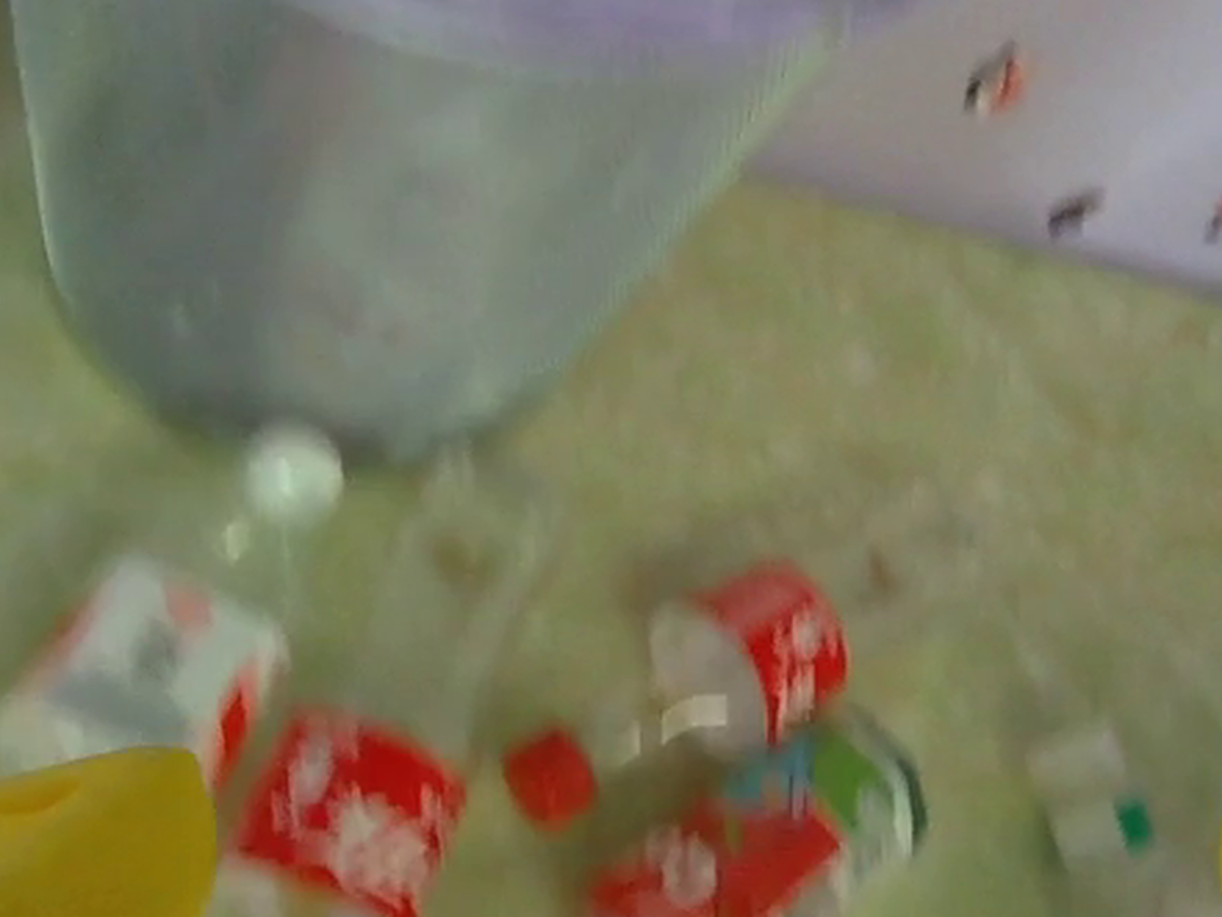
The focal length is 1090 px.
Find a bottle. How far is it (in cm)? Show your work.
Pixel: (755, 649)
Opposite edges: (707, 587), (779, 740)
Size in pixels = sqrt((779 - 707)**2 + (740 - 587)**2) = 169 px
Real size ~ 6.2 cm
Depth = focal length * real size / size in pixels = 1090 * 6.2 / 169 = 40.0 cm
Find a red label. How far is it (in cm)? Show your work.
Pixel: (356, 813)
Opposite edges: (267, 770), (441, 856)
Size in pixels = sqrt((441 - 267)**2 + (856 - 770)**2) = 194 px
Real size ~ 5.6 cm
Depth = focal length * real size / size in pixels = 1090 * 5.6 / 194 = 31.5 cm
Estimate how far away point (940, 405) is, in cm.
60.1
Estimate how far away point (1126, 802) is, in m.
0.456
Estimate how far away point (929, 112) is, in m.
0.627
